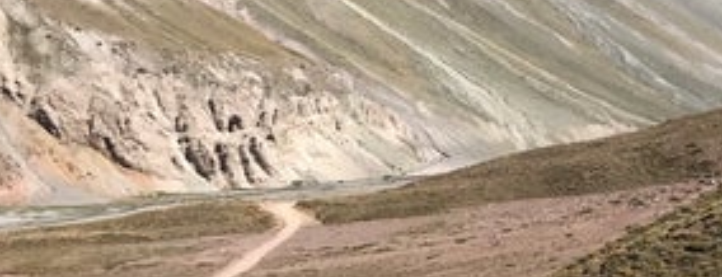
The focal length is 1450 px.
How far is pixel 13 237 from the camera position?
268 ft

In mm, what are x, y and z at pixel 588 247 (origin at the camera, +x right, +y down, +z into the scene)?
(9182, 4427, 57965)

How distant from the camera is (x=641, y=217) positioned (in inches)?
2442

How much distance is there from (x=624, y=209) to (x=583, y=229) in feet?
14.5

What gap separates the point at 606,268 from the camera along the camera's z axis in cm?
3804

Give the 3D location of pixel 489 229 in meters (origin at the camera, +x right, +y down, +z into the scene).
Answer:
(6.37, 4.55, 71.84)

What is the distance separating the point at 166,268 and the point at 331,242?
9319 millimetres

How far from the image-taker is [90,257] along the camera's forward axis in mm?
74108

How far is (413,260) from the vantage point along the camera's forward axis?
213ft

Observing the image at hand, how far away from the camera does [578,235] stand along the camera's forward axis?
61986 mm

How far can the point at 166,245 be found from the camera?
77323 mm

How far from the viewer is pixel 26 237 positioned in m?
81.2

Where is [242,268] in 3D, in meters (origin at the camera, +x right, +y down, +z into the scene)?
(-5.52, 6.15, 69.80)

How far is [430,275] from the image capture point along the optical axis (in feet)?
198
